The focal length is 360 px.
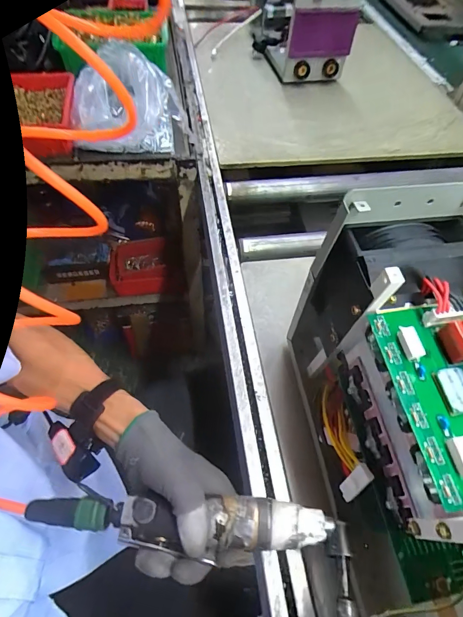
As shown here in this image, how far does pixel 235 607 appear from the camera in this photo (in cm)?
78.9

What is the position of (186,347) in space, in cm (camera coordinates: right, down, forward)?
(-15.1, 13.0, 119.2)

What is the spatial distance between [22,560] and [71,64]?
86.1 centimetres

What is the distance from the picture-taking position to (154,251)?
990mm

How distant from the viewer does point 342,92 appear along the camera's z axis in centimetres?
86.6

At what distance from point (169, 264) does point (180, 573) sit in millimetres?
777

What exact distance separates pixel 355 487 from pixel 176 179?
0.605m

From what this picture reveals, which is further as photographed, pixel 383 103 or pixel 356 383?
pixel 383 103

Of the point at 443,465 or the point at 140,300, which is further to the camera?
the point at 140,300

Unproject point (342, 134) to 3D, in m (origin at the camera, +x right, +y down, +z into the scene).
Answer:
(0.245, -0.382, 0.789)

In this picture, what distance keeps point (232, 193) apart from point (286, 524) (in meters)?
0.569

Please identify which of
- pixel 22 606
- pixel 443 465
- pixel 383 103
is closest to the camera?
pixel 443 465

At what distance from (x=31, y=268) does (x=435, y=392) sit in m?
0.889

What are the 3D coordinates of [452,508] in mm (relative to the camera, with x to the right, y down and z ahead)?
(135, 122, 219)

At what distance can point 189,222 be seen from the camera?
81.2 cm

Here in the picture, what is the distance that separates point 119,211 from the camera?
1.009 m

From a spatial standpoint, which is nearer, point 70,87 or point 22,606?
point 22,606

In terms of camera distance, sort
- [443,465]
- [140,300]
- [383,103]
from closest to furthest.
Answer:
1. [443,465]
2. [383,103]
3. [140,300]

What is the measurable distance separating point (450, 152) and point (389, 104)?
0.559ft

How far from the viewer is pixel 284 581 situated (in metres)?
0.348

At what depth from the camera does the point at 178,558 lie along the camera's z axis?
30.1cm

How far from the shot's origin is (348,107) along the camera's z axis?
0.818m

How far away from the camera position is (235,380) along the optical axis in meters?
0.454
